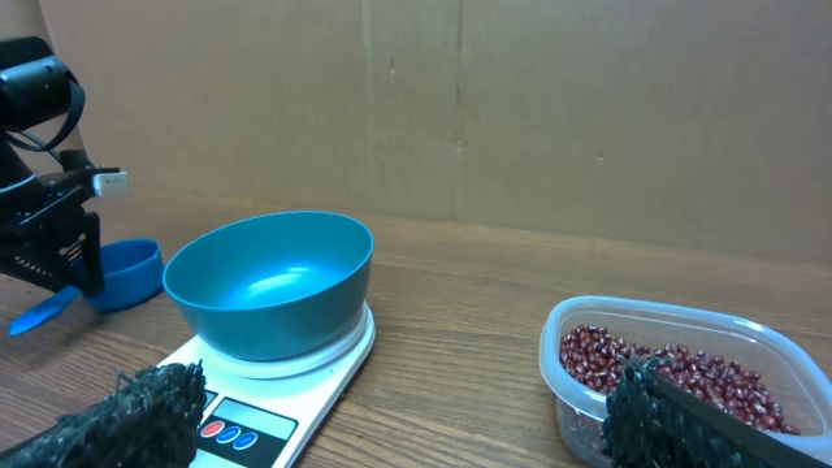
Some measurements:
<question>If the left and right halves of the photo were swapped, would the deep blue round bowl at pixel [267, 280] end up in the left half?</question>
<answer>no</answer>
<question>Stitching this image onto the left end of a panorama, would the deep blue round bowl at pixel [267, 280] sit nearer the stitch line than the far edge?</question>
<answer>no</answer>
